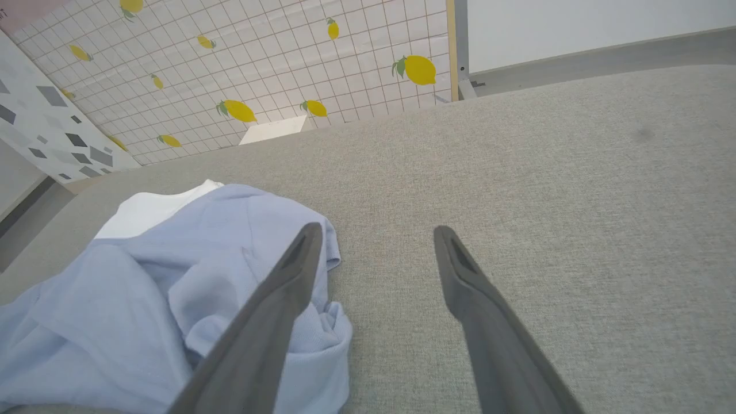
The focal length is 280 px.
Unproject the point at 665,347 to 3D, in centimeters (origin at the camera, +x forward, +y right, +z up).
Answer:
(13.8, 15.4, -7.3)

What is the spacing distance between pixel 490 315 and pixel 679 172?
0.804 feet

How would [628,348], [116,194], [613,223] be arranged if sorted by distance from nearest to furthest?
[628,348] → [613,223] → [116,194]

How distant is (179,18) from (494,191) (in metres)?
0.858

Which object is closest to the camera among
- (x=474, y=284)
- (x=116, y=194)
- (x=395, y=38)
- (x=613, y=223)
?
(x=474, y=284)

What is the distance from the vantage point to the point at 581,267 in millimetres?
174

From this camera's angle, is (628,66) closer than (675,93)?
No

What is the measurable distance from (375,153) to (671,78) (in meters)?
0.319

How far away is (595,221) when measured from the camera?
0.624 ft

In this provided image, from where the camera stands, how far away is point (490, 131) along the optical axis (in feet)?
0.922

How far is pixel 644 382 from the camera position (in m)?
0.132

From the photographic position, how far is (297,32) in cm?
68.6

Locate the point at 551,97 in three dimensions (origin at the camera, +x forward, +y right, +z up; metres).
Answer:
(0.298, 0.197, 0.117)

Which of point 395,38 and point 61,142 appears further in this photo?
point 61,142

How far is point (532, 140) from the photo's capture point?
0.258 m

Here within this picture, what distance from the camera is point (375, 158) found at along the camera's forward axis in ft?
0.955

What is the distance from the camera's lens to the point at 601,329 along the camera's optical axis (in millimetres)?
150

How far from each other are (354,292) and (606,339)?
0.480 ft

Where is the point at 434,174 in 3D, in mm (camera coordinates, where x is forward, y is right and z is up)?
(256, 61, 29)

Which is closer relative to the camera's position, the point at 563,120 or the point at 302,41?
the point at 563,120

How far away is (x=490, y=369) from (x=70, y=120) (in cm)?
140.8

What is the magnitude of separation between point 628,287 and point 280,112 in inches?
34.58

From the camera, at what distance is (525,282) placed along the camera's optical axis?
0.176 metres
